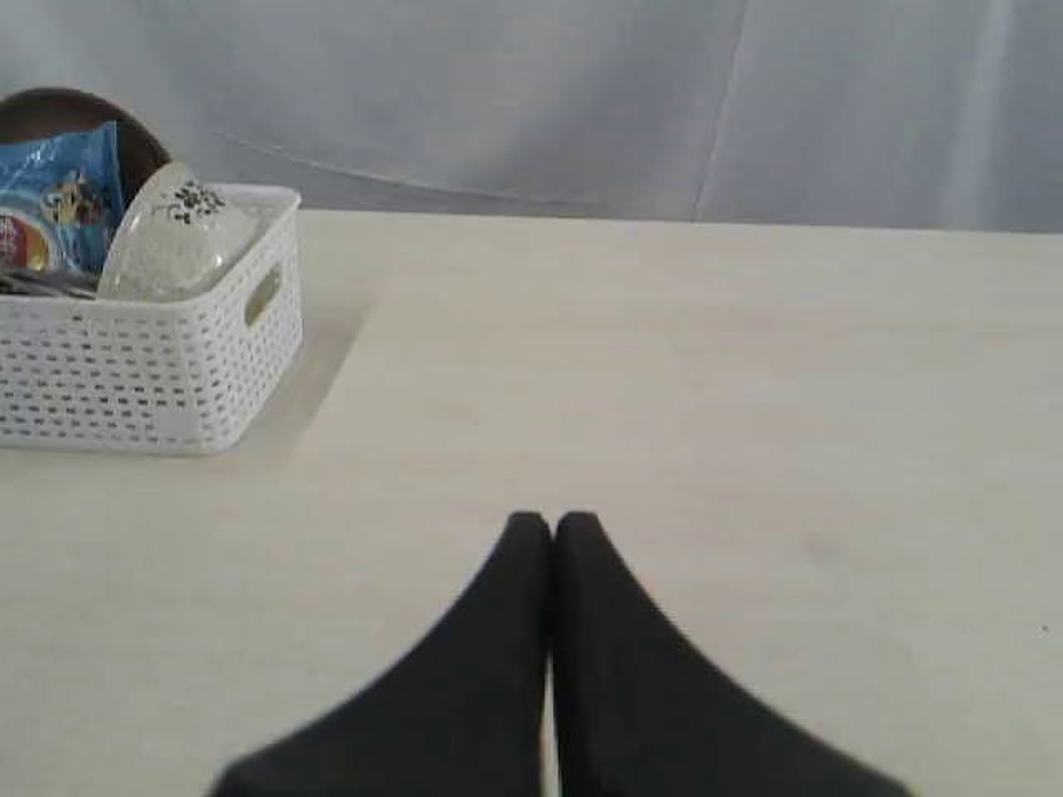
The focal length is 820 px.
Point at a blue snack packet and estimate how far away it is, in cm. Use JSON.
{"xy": [60, 186], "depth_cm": 45.5}
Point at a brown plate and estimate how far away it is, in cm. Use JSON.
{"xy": [35, 115], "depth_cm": 46.9}
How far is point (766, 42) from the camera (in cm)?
90.7
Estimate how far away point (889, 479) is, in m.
0.41
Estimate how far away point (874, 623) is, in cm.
33.7
